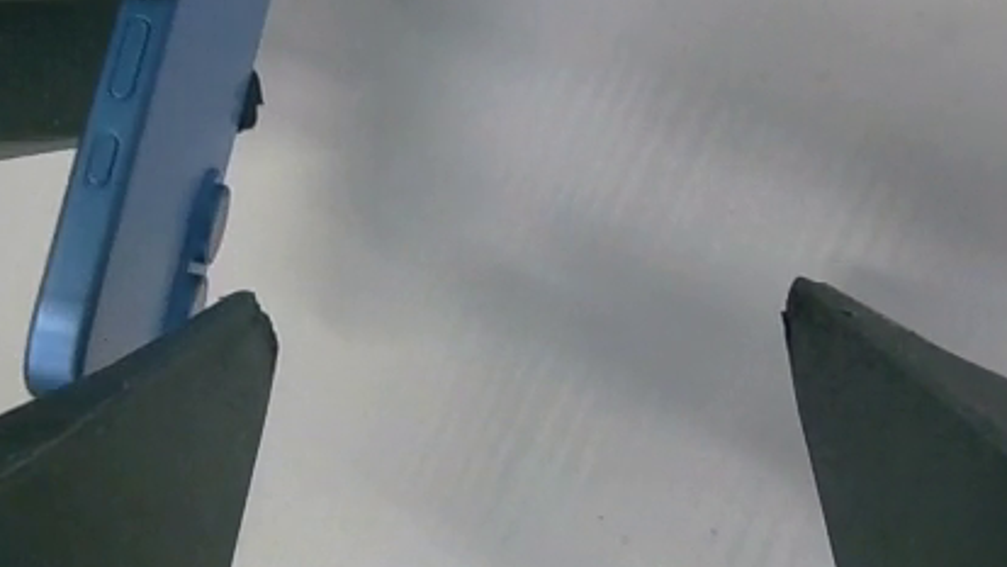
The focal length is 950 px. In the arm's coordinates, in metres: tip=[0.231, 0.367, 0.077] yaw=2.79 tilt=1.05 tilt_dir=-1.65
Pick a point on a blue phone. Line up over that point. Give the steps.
Blue phone: at (142, 215)
Where the gripper would land: (659, 306)
Offset right in the image ≈ -0.040 m
Offset up in the image ≈ 0.013 m
Image right, in the arm's axes = (cos(yaw), sin(yaw)) = (cos(2.79), sin(2.79)) = (-0.939, 0.344)
Image up, in the arm's axes = (-sin(yaw), cos(yaw)) = (-0.344, -0.939)
Move = offset right * image right + offset up * image up = -0.040 * (-0.939, 0.344) + 0.013 * (-0.344, -0.939) = (0.033, -0.026) m
Goal = tip + move = (0.231, 0.367) + (0.033, -0.026) = (0.264, 0.341) m
Length of the move = sqrt(0.033^2 + (-0.026)^2) = 0.042 m
Lined up already (within 0.02 m)? 0.042 >= 0.02, so no
